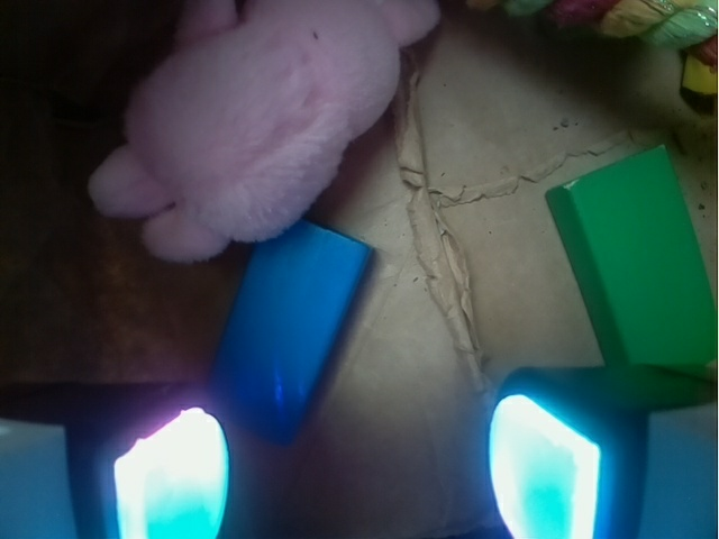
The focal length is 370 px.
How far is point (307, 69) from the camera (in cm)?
8.2
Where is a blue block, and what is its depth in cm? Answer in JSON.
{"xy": [303, 275], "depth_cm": 11.5}
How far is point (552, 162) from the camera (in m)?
0.12
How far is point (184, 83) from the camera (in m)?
0.08
